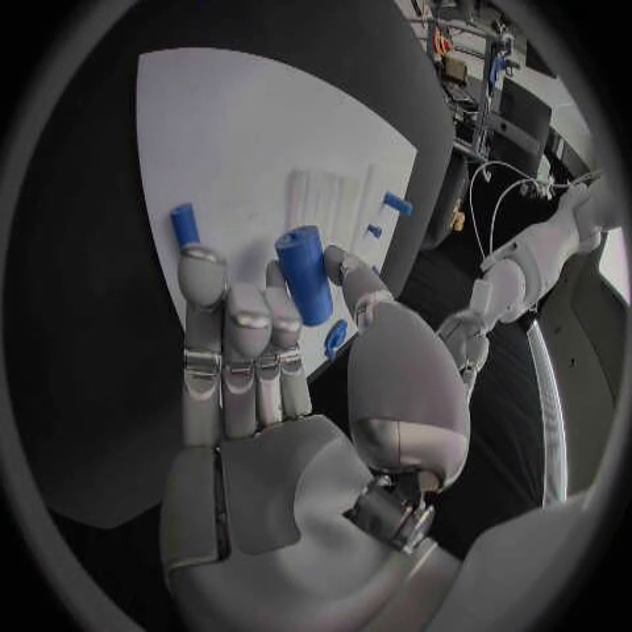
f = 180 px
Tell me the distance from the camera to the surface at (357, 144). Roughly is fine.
About 0.15 m from the camera.
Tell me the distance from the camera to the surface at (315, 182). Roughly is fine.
About 0.15 m from the camera.
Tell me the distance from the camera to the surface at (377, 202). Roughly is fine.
About 0.23 m from the camera.
